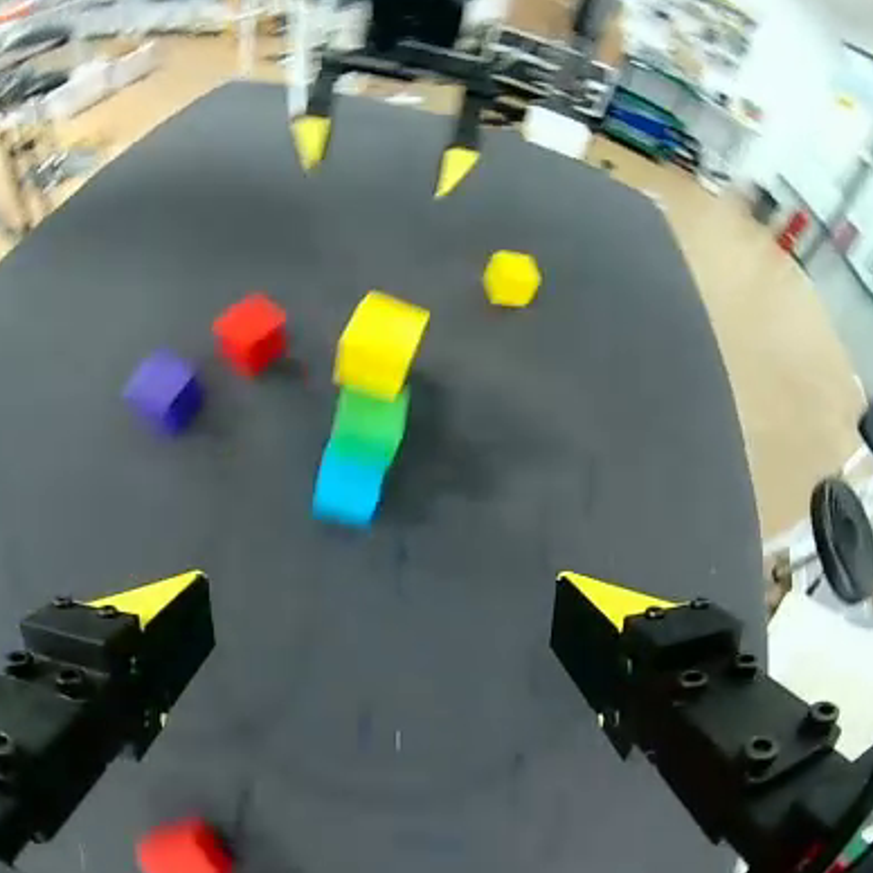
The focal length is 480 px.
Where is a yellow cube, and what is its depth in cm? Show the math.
Position in the image: (381, 334)
Edge pixels: (361, 391), (395, 300)
Size in the image = √((395 − 361)² + (391 − 300)²) = 97 px
Physical size ≈ 4.4 cm
Depth = focal length × physical size / size in the image = 480 × 4.4 / 97 = 21.8 cm
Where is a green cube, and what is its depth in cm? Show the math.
Position in the image: (367, 430)
Edge pixels: (336, 417), (403, 430)
Size in the image = √((403 − 336)² + (430 − 417)²) = 68 px
Physical size ≈ 3.0 cm
Depth = focal length × physical size / size in the image = 480 × 3.0 / 68 = 21.2 cm
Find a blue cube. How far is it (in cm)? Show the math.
Position in the image: (347, 487)
Edge pixels: (319, 479), (380, 495)
Size in the image = √((380 − 319)² + (495 − 479)²) = 63 px
Physical size ≈ 3.0 cm
Depth = focal length × physical size / size in the image = 480 × 3.0 / 63 = 22.9 cm
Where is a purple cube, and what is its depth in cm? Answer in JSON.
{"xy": [167, 394], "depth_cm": 22.9}
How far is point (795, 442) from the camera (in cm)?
163.8
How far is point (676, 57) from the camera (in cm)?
281.2
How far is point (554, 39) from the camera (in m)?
2.512
